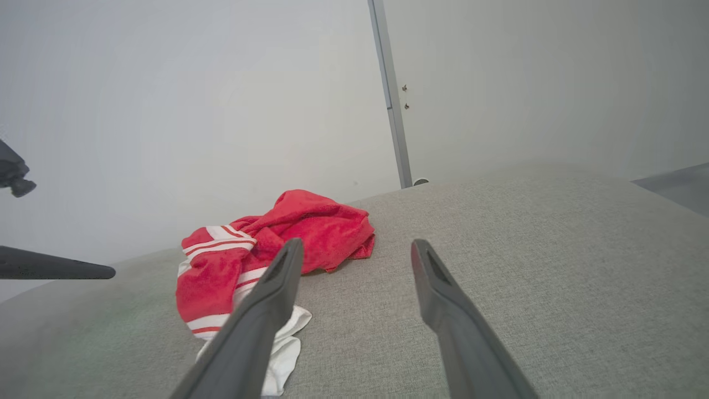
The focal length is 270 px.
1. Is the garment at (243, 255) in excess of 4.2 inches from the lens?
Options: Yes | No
Yes
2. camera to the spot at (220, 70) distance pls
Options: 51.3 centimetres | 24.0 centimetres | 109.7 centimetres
51.3 centimetres
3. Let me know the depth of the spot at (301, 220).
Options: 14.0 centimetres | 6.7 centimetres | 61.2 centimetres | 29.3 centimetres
29.3 centimetres
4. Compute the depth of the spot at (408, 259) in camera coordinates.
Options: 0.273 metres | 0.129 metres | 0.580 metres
0.273 metres
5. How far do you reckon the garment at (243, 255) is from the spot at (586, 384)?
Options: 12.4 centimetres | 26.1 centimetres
26.1 centimetres
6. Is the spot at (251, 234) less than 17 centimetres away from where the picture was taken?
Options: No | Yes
No
